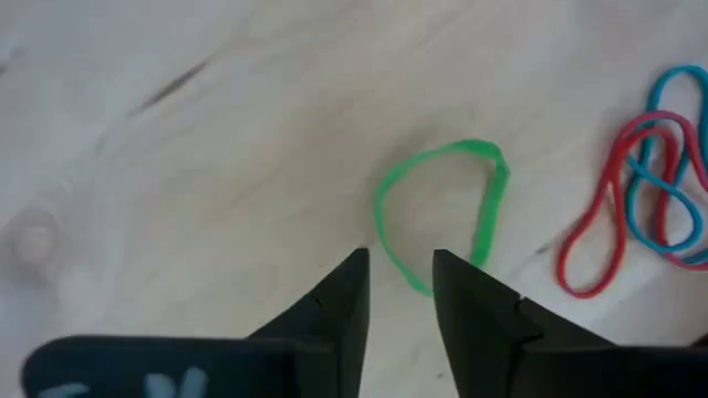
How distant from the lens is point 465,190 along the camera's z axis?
5.44 inches

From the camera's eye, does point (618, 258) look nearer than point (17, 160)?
No

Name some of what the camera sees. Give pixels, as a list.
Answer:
- green band (439, 210)

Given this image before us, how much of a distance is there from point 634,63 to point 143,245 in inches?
7.70

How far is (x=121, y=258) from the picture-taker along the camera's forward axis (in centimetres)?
13.1

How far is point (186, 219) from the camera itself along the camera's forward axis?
0.427 ft

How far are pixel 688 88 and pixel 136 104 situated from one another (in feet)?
0.671

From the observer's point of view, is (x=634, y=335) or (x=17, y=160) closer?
(x=17, y=160)

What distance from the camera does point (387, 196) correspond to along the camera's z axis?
0.445ft

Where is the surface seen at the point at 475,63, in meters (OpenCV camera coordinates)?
(0.042, -0.050, 0.128)

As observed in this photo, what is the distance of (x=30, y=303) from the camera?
0.431 ft

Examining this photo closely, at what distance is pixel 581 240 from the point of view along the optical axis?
14.8 cm

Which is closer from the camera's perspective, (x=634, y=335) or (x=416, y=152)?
(x=416, y=152)

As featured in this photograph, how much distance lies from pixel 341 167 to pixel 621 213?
0.116m

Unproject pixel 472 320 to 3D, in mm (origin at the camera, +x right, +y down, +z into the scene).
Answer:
(24, 24, 74)

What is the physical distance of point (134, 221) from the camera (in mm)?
129

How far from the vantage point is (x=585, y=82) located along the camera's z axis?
0.133 meters

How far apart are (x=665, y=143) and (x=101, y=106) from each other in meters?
0.211
